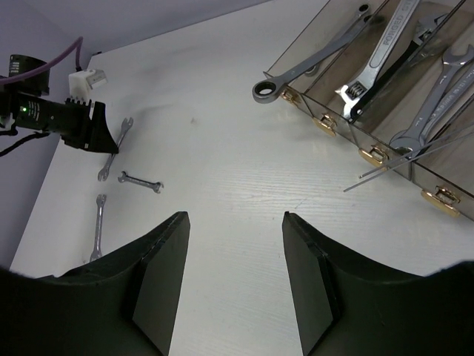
**Fill the blank with left or right so the sentence is correct for the camera view: 'The gripper is not to the ___ of the long silver wrench at pixel (269, 87).'**
right

**Annotating this image, I draw a line starting at the open-end wrench at pixel (409, 140) and ending at the gripper. Does it head right or left?**
left

**After a left-right flip of the image, is the long silver wrench at pixel (269, 87) to the right or left of the open-end wrench at pixel (409, 140)?**
right

